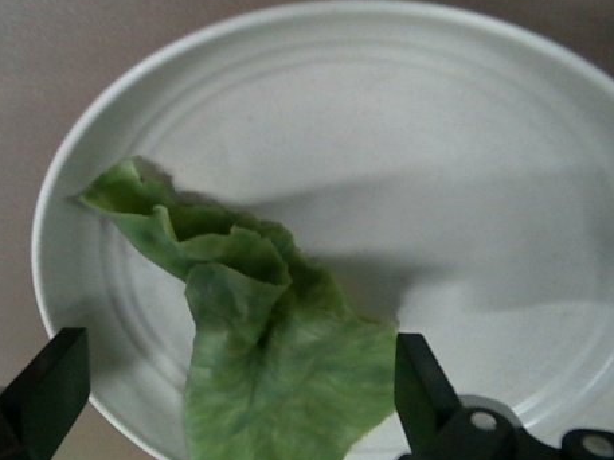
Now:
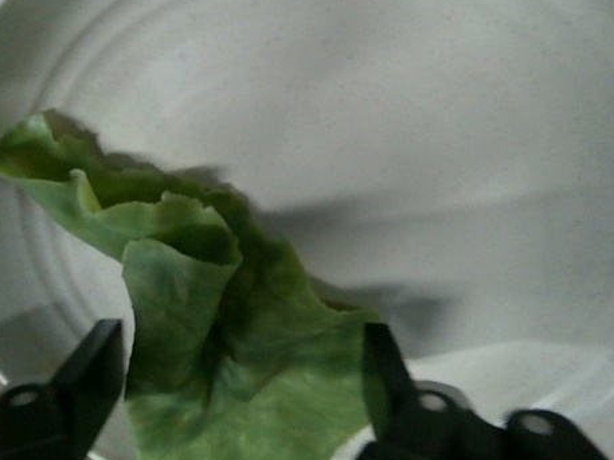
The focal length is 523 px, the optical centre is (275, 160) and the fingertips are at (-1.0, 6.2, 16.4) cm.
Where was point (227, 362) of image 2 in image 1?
[270, 366]
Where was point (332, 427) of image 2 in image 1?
[349, 424]
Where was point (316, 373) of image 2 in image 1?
[340, 376]
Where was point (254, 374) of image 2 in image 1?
[291, 376]
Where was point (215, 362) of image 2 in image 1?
[259, 365]
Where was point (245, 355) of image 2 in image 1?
[284, 360]
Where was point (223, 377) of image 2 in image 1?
[265, 378]
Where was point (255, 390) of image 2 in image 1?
[290, 391]
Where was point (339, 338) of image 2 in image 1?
[361, 347]
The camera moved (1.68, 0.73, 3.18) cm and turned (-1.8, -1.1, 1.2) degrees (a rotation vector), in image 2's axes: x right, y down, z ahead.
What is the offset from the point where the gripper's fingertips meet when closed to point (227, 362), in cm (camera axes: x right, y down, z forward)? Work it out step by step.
In image 1: (270, 366)
Lens distortion: small
Corrected for the turn = (270, 366) rotated by (1.8, 1.1, -1.2) degrees = (284, 347)
Parallax in x = 284 - 227 = 57 px
Pixels from centre = 284 - 275 = 9 px
Depth = (focal length · move right - pixels from centre · move ahead) / parallax = (523 · 1.68 - 9 · 3.18) / 57 = (878.64 - 28.62) / 57 = 850.02 / 57 = 14.9 cm
Right of the camera = (x - centre x) · depth / focal length = (227 - 275) · 14.9 / 523 = -1.4 cm
Down from the camera = (y - centre y) · depth / focal length = (362 - 160) · 14.9 / 523 = 5.8 cm
From the fingertips = (right, down, depth) - fingertips = (-1.4, 5.8, 14.9) - (-1.0, 6.2, 16.4) = (-0.4, -0.4, -1.5) cm
Between the fingers? yes
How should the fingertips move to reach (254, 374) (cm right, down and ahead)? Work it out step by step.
In image 1: (291, 376)
Lens distortion: small
Corrected for the turn = (291, 376) rotated by (1.8, 1.1, -1.2) degrees = (305, 357)
Parallax in x = 305 - 254 = 51 px
Pixels from centre = 305 - 275 = 30 px
Depth = (focal length · move right - pixels from centre · move ahead) / parallax = (523 · 1.68 - 30 · 3.18) / 51 = (878.64 - 95.4) / 51 = 783.24 / 51 = 15.4 cm
Right of the camera = (x - centre x) · depth / focal length = (254 - 275) · 15.4 / 523 = -0.6 cm
Down from the camera = (y - centre y) · depth / focal length = (374 - 160) · 15.4 / 523 = 6.3 cm
From the fingertips = (right, down, depth) - fingertips = (-0.6, 6.3, 15.4) - (-1.0, 6.2, 16.4) = (0.4, 0.1, -1.0) cm
Between the fingers? yes
